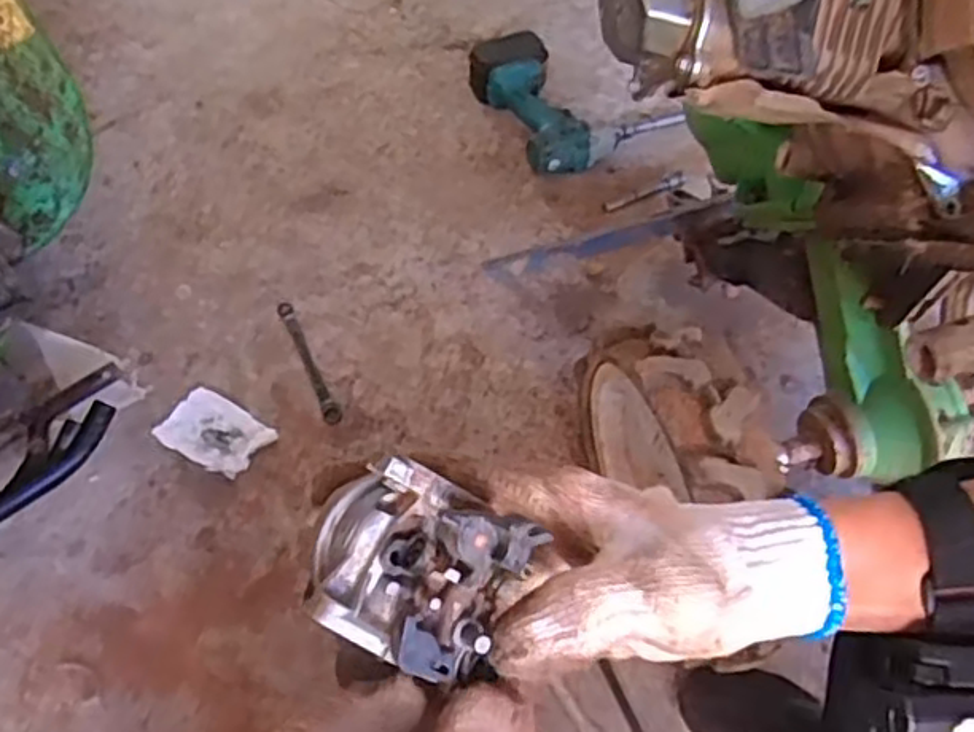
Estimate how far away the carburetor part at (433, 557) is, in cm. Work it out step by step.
Opposite edges: (330, 498), (523, 594)
Real size ≈ 6.7 cm
Size in pixels = √((523 - 330)² + (594 - 498)²) = 216 px
Focal length ≈ 890 px
Distance from the camera = focal length × real size / size in pixels = 890 × 6.7 / 216 = 27.6 cm
